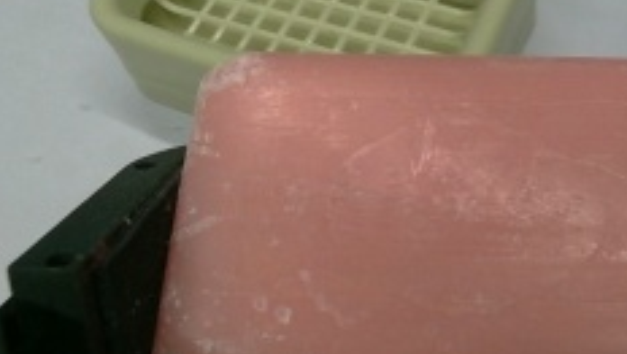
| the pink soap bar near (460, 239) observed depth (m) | 0.07 |
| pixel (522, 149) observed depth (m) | 0.07 |
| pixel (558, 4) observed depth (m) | 0.18 |
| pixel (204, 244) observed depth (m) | 0.07 |
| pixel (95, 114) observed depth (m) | 0.21 |
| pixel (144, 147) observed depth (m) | 0.19 |
